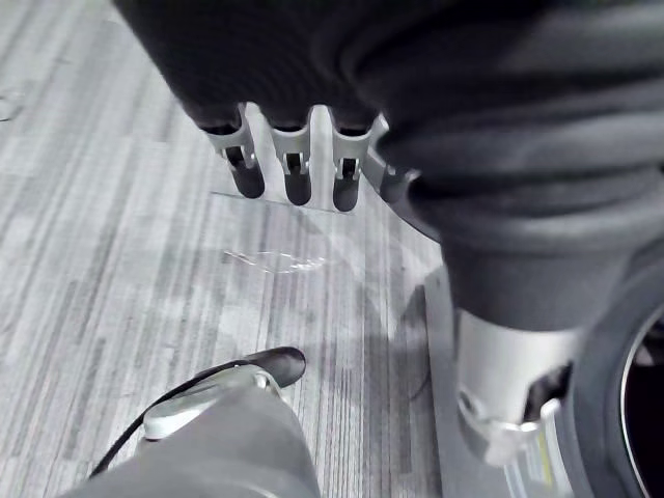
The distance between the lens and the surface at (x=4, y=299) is 50.4 centimetres.
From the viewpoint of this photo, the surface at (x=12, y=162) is 56.8 centimetres away.
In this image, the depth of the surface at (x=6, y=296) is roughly 50.5 centimetres.
